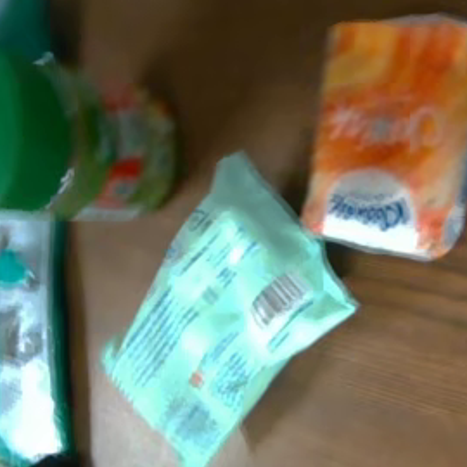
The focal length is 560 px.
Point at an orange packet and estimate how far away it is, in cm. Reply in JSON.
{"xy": [409, 64], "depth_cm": 18.2}
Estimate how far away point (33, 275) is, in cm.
33.0
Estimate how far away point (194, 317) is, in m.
0.23
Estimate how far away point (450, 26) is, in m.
0.17
